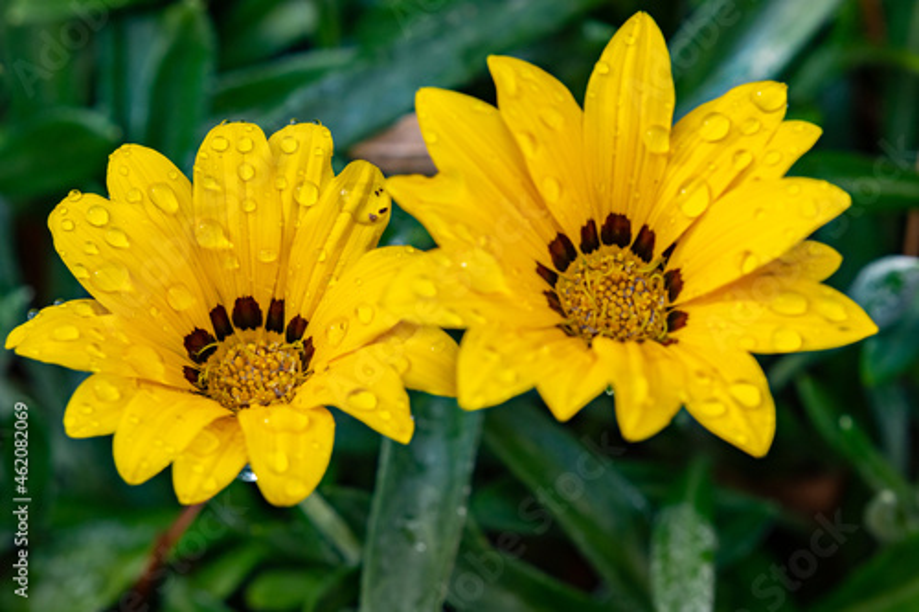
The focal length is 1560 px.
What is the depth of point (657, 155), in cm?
23.9
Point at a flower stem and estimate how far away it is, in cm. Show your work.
Pixel: (331, 528)
Edges: (307, 498), (359, 561)
Size in the image = √((359 − 307)² + (561 − 498)²) = 82 px
Actual size ≈ 1.4 cm
Depth = focal length × actual size ÷ size in the image = 1560 × 1.4 ÷ 82 = 26.6 cm
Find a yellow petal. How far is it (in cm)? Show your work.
Pixel: (629, 120)
Edges: (633, 234), (638, 13)
Size in the image = √((638 − 633)² + (234 − 13)²) = 221 px
Actual size ≈ 3.4 cm
Depth = focal length × actual size ÷ size in the image = 1560 × 3.4 ÷ 221 = 24.0 cm
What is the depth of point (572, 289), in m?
0.250
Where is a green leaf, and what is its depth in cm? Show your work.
Pixel: (576, 495)
Edges: (504, 405), (647, 605)
Size in the image = √((647 − 504)² + (605 − 405)²) = 246 px
Actual size ≈ 4.6 cm
Depth = focal length × actual size ÷ size in the image = 1560 × 4.6 ÷ 246 = 29.2 cm
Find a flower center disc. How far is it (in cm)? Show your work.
Pixel: (614, 296)
Edges: (555, 285), (666, 307)
Size in the image = √((666 − 555)² + (307 − 285)²) = 113 px
Actual size ≈ 1.8 cm
Depth = focal length × actual size ÷ size in the image = 1560 × 1.8 ÷ 113 = 24.8 cm
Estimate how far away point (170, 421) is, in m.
0.216
